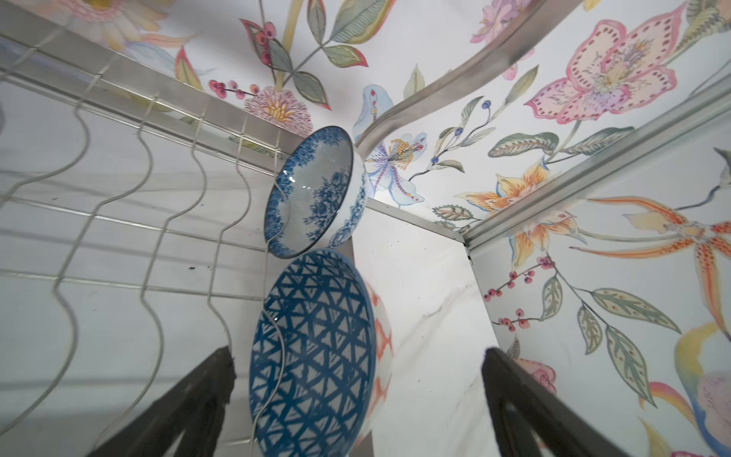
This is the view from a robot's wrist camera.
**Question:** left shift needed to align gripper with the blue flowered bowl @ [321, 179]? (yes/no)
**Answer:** yes

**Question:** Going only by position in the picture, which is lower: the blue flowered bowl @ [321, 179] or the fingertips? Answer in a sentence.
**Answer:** In the picture, the fingertips appear lower than the blue flowered bowl @ [321, 179].

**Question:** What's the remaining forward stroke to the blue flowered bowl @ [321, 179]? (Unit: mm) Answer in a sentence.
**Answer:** Depth-wise, along the approach, the blue flowered bowl @ [321, 179] lies in front of the fingers by 200 mm.

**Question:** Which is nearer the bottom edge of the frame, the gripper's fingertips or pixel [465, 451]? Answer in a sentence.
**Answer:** Pixel [465, 451] is nearer the bottom of the frame than the gripper's fingertips.

